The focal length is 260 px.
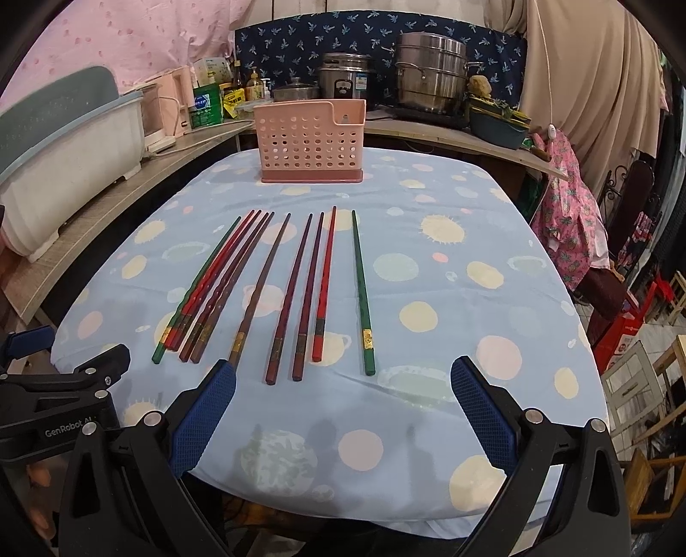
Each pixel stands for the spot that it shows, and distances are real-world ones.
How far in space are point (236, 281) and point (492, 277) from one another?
0.928 ft

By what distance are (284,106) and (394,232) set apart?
269 mm

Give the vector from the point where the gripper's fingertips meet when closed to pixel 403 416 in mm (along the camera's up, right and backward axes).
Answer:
(-55, 40, -42)

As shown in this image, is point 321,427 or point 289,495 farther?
point 321,427

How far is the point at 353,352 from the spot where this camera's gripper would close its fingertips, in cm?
8.2

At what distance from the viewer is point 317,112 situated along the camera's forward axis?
13.75 inches

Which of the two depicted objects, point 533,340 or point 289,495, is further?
point 533,340

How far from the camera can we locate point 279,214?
36.0cm

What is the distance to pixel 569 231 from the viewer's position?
0.703m

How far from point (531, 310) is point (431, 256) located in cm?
13.3

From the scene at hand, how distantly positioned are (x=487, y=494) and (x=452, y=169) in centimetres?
58.8

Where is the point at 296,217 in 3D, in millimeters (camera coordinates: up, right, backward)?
(96, -66, -351)

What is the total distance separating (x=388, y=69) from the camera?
92.7 cm

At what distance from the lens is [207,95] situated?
0.632m

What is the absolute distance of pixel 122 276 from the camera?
273mm

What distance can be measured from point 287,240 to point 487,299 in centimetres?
23.8

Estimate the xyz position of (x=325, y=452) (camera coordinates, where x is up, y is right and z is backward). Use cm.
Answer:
(-10.9, -1.3, -15.3)

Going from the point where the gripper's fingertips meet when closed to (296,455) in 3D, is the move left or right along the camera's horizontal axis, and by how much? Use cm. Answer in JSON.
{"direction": "left", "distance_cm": 3.3}

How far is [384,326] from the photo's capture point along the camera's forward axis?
22.8 cm

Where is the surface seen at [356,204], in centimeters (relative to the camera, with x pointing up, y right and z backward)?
(12.3, 1.8, -37.7)

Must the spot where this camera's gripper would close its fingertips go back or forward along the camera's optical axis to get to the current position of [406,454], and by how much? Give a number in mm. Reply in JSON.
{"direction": "forward", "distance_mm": 21}

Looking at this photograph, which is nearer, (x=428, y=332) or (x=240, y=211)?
(x=428, y=332)

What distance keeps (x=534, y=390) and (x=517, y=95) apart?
1.279 meters

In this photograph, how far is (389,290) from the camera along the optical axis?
25.8 centimetres

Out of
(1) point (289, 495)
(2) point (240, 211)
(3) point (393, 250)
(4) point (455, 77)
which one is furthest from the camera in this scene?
(4) point (455, 77)

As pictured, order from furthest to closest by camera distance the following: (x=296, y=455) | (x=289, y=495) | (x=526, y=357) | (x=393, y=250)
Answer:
(x=393, y=250), (x=526, y=357), (x=296, y=455), (x=289, y=495)

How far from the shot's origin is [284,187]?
42.2 centimetres
